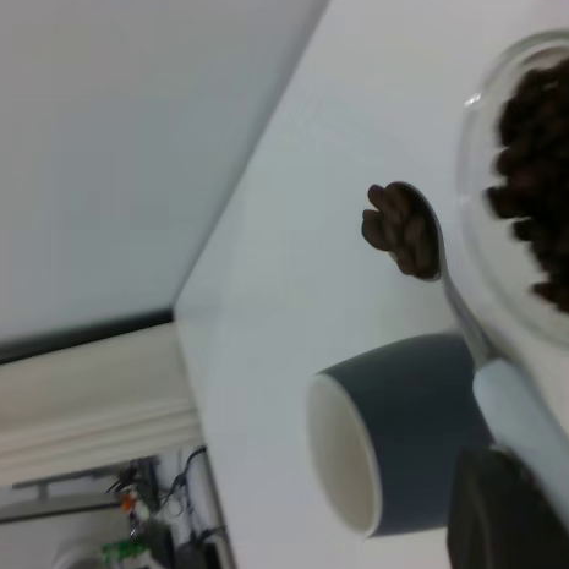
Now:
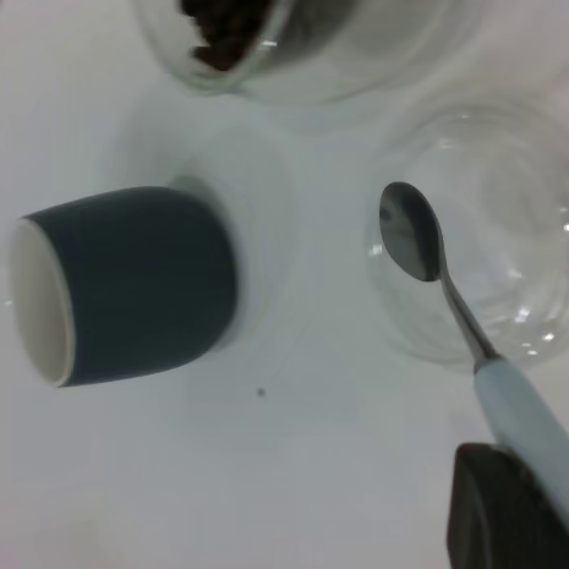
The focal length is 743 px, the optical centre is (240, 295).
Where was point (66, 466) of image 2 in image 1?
[324, 540]
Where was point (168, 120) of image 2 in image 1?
[459, 258]
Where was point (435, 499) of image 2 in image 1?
out of view
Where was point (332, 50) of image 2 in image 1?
out of view
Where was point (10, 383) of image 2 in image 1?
[268, 445]
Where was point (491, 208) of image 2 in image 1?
out of view
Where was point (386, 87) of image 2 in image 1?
out of view
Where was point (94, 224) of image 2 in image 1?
[392, 384]
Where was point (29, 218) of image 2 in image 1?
[329, 373]
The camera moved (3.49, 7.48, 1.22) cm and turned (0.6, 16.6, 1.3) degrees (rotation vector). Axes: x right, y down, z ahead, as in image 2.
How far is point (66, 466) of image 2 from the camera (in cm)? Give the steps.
Same point in image 1: (324, 540)
Lens distortion: small
Corrected for the turn = (324, 540) rotated by (-0.6, -16.6, -1.3) degrees = (113, 551)
Parallax in y = 551 - 466 = 85 px
Pixels from centre = 551 - 295 = 256 px
Depth = (focal length · move down - pixels from centre · move ahead) / parallax = (743 · 7.48 - 256 · 1.22) / 85 = (5557.64 - 312.32) / 85 = 5245.32 / 85 = 61.7 cm
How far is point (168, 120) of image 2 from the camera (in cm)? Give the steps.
Same point in image 1: (459, 258)
Lens distortion: small
Corrected for the turn = (459, 258) rotated by (-0.6, -16.6, -1.3) degrees = (237, 265)
Parallax in y = 265 - 120 = 145 px
Pixels from centre = 265 - 295 = -30 px
Depth = (focal length · move down - pixels from centre · move ahead) / parallax = (743 · 7.48 - (-30) · 1.22) / 145 = (5557.64 - (-36.6)) / 145 = 5594.24 / 145 = 38.6 cm
